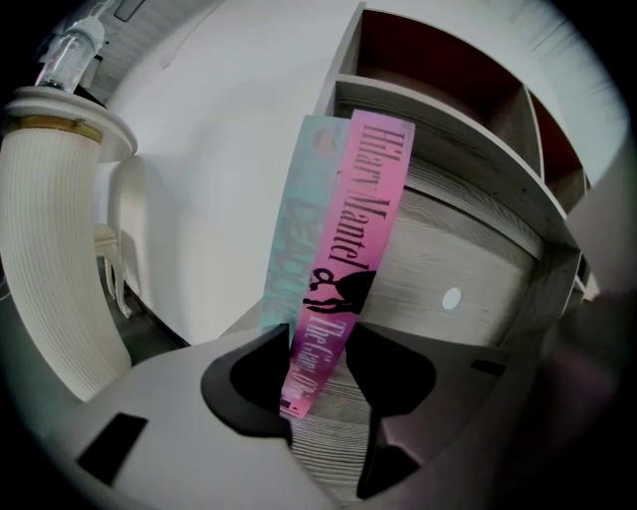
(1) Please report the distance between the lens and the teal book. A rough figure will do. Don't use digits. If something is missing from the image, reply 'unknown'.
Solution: ninety-two millimetres
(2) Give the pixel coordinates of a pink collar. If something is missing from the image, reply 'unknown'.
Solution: unknown
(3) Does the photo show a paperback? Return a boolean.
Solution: true
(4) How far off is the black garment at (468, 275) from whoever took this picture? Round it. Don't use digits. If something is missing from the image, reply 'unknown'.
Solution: unknown
